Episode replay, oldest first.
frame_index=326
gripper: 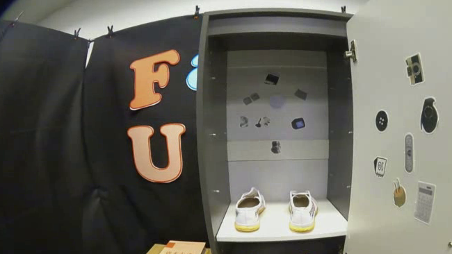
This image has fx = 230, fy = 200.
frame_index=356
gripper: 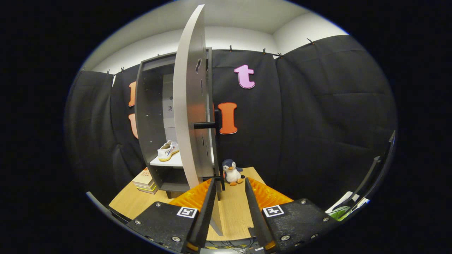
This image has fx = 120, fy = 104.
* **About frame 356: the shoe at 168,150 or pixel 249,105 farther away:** pixel 249,105
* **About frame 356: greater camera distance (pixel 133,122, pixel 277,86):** pixel 277,86
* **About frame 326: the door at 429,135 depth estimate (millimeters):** 221
